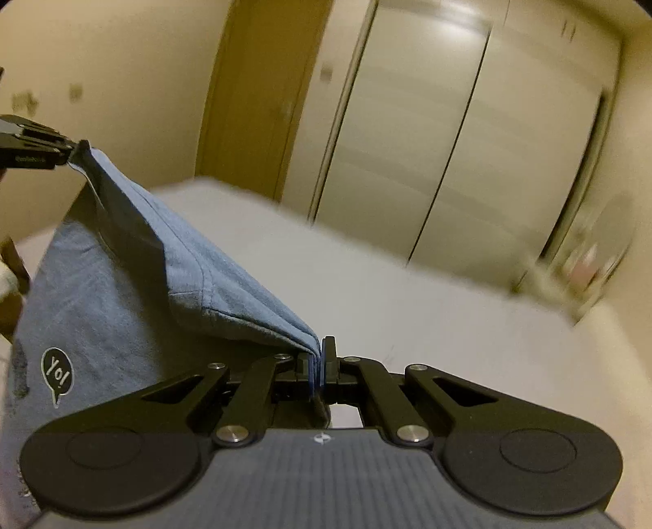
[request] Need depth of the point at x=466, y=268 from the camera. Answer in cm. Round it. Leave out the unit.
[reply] 190
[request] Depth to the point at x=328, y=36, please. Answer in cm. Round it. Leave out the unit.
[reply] 164
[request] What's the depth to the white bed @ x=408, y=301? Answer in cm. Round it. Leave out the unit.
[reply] 97
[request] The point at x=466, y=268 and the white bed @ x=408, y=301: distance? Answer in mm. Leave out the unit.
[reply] 1171
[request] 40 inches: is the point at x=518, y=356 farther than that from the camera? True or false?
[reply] false
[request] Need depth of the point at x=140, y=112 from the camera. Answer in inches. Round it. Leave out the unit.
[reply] 63
